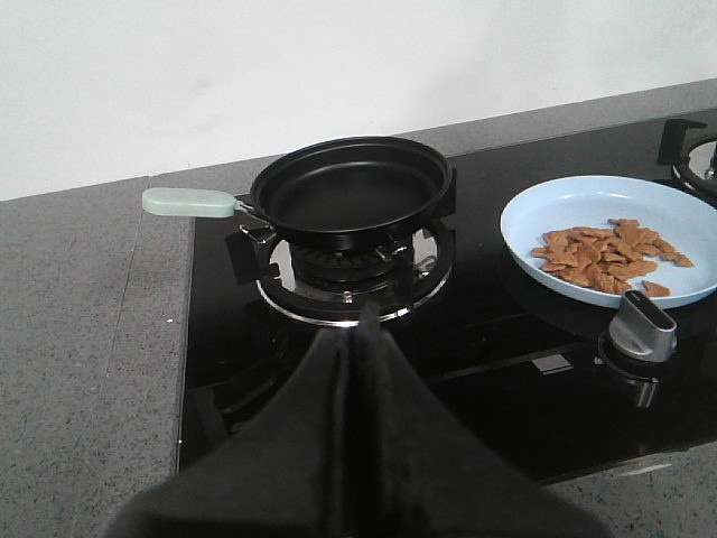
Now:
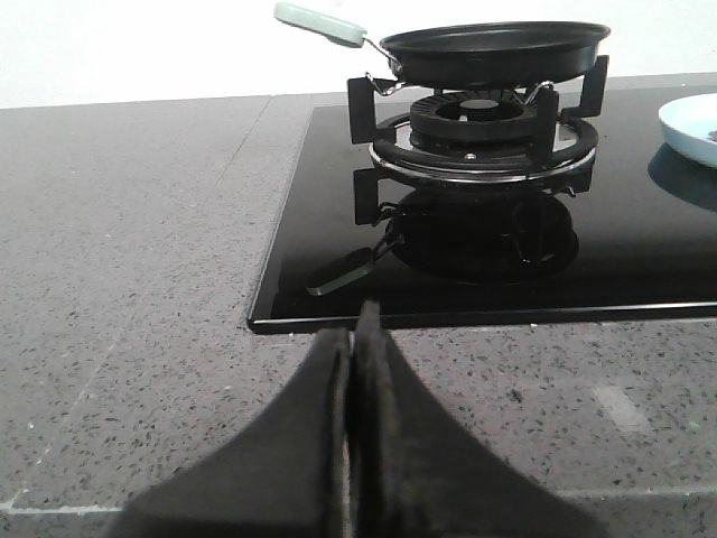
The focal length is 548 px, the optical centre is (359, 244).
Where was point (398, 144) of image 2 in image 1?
[282, 275]
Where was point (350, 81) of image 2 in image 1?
[227, 240]
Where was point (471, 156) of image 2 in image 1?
[347, 296]
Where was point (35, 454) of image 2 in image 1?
out of view
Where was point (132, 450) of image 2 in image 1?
out of view
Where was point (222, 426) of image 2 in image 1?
out of view
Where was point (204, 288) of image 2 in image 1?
hidden
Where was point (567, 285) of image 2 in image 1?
hidden
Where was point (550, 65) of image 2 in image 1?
[403, 229]
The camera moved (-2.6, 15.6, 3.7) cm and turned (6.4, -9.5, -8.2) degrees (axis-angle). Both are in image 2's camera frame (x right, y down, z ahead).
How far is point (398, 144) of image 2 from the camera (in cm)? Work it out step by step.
Match in image 1: (282, 275)
Lens distortion: small
Without the rotation = (282, 275) rotated by (-6.4, 9.5, 8.2) degrees = (365, 331)
Parallax in y = 331 - 144 = 187 px
Pixels from centre = 331 - 244 = 87 px
Depth = (focal length × move down - pixels from centre × move ahead) / parallax = (548 × 15.6 - 87 × 3.7) / 187 = (8548.8 - 321.9) / 187 = 8226.9 / 187 = 44.0 cm
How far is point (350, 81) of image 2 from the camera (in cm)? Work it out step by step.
Match in image 1: (227, 240)
Lens distortion: small
Without the rotation = (227, 240) rotated by (-6.4, 9.5, 8.2) degrees = (317, 289)
Parallax in y = 289 - 81 = 208 px
Pixels from centre = 289 - 244 = 45 px
Depth = (focal length × move down - pixels from centre × move ahead) / parallax = (548 × 15.6 - 45 × 3.7) / 208 = (8548.8 - 166.5) / 208 = 8382.3 / 208 = 40.3 cm
